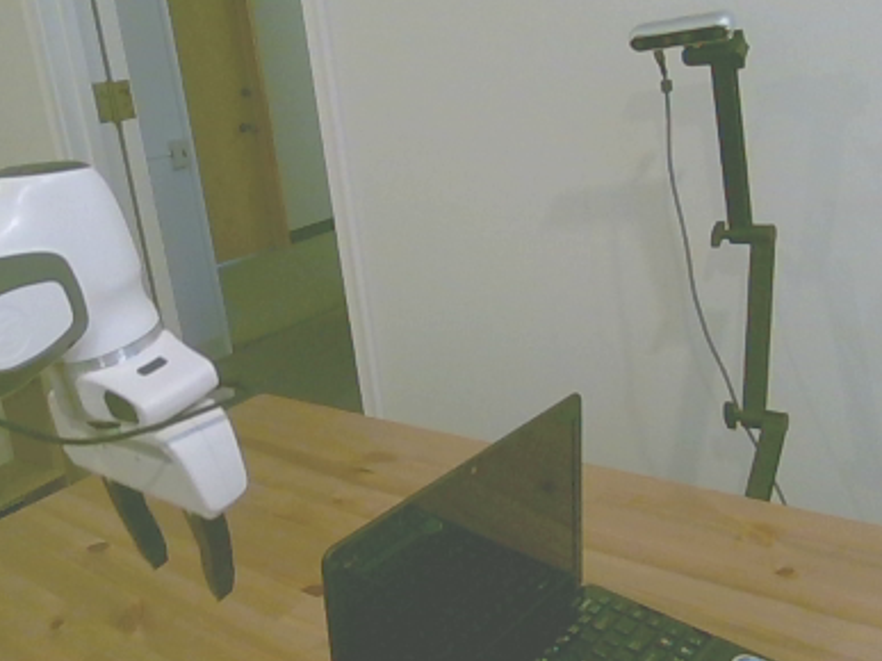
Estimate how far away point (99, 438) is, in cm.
69.4
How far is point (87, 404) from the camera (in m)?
0.627
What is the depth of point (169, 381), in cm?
61.0
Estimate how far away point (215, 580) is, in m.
0.690
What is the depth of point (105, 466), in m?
0.706
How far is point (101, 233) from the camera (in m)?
0.603
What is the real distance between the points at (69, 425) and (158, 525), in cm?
11.4
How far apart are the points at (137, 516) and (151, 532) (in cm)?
2.1
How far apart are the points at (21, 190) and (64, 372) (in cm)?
13.1
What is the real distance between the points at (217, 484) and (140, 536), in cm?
16.4
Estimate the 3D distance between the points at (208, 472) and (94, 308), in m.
0.135
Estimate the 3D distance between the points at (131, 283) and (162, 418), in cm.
9.8
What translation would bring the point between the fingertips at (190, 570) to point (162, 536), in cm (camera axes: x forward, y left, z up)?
2.5, 2.9, 2.1
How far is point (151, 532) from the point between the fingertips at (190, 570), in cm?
4.8
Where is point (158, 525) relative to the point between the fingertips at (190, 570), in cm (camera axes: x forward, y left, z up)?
2.1, 3.2, 3.2
